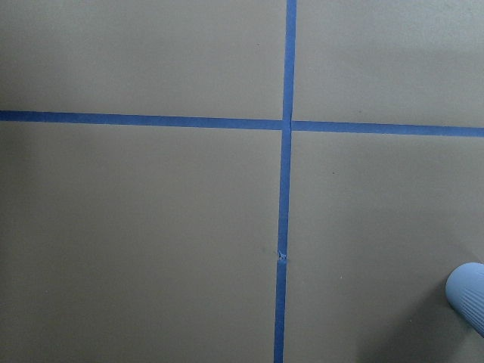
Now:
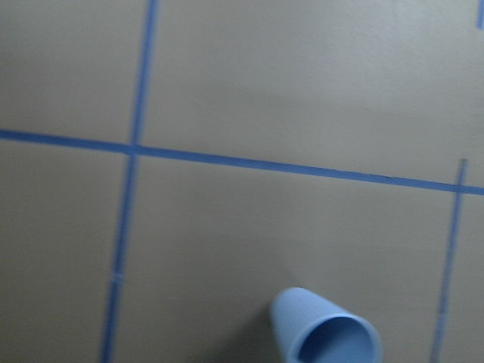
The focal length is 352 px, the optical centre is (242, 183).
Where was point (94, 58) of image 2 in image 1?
[242, 34]
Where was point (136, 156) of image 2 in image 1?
[291, 131]
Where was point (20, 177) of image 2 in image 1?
[182, 162]
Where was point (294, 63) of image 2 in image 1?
[454, 10]
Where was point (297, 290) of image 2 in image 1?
[475, 265]
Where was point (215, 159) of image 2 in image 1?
[373, 127]
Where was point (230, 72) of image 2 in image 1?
[382, 30]
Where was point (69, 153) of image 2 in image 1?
[225, 135]
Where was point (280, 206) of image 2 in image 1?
[448, 174]
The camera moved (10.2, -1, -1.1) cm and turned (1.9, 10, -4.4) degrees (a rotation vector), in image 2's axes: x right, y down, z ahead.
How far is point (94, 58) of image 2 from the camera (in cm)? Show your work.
In image 1: (242, 34)
Lens distortion: small
Without the rotation = (242, 34) rotated by (-1.9, -10, 4.4) degrees = (191, 44)
Parallax in x = 191 − 94 = 97 px
Pixels from centre = 191 − 242 = -51 px
Depth = (focal length × move right − pixels from centre × move ahead) / parallax = (352 × 10.2 − (-51) × (-1.1)) / 97 = (3590.4 − 56.1) / 97 = 3534.3 / 97 = 36.4 cm
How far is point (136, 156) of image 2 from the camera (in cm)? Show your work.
In image 1: (291, 131)
Lens distortion: small
Without the rotation = (291, 131) rotated by (-1.9, -10, 4.4) degrees = (233, 145)
Parallax in x = 233 − 136 = 97 px
Pixels from centre = 233 − 242 = -9 px
Depth = (focal length × move right − pixels from centre × move ahead) / parallax = (352 × 10.2 − (-9) × (-1.1)) / 97 = (3590.4 − 9.9) / 97 = 3580.5 / 97 = 36.9 cm
